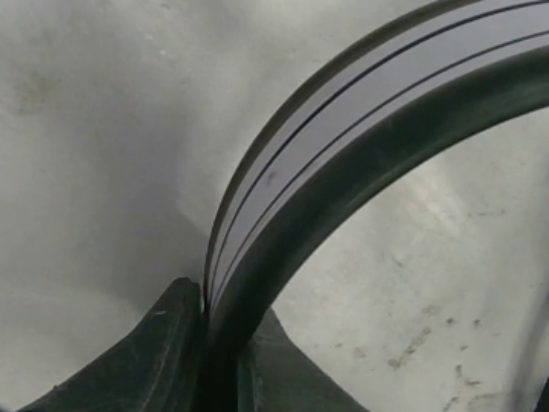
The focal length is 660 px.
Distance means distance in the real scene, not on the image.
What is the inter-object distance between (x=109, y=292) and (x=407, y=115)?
3.29 inches

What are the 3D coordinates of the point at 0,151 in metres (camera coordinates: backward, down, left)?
(-0.123, -0.010, 0.052)

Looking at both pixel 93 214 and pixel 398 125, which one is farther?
pixel 93 214

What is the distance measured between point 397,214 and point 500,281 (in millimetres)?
43

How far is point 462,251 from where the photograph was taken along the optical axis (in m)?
0.172

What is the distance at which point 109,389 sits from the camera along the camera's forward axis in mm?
83

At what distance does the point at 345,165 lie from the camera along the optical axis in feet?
0.294

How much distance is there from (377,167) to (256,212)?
0.024 m

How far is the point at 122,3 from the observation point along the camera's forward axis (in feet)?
0.389

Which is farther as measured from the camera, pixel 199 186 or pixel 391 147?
pixel 199 186

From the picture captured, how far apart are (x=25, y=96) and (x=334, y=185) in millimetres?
64

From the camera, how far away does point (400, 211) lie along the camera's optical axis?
16.0 centimetres

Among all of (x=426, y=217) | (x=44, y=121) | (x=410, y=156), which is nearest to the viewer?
(x=410, y=156)

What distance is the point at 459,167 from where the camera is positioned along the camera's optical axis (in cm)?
15.9

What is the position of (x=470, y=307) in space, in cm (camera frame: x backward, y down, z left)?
(-18.2, 2.8, -5.3)

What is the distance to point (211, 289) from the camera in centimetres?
12.1

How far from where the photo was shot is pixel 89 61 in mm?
121

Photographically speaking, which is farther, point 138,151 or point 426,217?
point 426,217

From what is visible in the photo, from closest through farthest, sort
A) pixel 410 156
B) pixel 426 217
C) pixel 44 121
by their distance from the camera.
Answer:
pixel 410 156 → pixel 44 121 → pixel 426 217

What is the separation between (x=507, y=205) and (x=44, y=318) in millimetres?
115

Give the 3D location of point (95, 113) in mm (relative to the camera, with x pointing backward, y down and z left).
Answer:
(-126, -18, 35)

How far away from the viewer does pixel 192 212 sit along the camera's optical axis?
0.466ft

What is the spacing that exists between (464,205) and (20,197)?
0.104m
